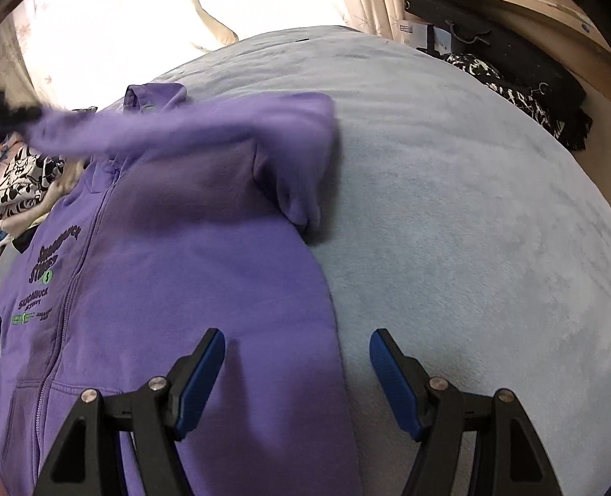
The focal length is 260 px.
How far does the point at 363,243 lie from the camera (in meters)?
0.16

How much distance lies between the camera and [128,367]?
124 mm

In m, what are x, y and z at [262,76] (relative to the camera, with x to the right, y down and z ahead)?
(-0.084, -0.351, 0.430)

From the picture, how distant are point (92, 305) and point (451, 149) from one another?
0.37 meters

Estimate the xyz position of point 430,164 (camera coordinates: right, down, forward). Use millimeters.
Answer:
(112, -76, 202)

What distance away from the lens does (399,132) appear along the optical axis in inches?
9.40

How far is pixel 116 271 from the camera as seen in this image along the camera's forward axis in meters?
0.18

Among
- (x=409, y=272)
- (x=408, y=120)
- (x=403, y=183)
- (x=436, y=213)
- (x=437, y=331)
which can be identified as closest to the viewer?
(x=437, y=331)

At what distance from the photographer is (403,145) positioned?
224 millimetres

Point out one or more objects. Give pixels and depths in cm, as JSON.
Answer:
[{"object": "purple zip hoodie", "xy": [196, 270], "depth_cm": 16.7}, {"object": "pale blue-green bed", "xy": [463, 236], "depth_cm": 14.9}]

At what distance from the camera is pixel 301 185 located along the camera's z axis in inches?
6.11

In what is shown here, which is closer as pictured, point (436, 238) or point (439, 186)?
point (436, 238)

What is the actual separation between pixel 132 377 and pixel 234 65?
0.71 metres

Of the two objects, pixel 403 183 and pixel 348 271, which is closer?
pixel 348 271

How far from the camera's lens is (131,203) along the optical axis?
230 millimetres

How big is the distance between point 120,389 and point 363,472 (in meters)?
0.15

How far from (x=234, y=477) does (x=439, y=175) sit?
25.2cm

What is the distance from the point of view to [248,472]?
8.1cm
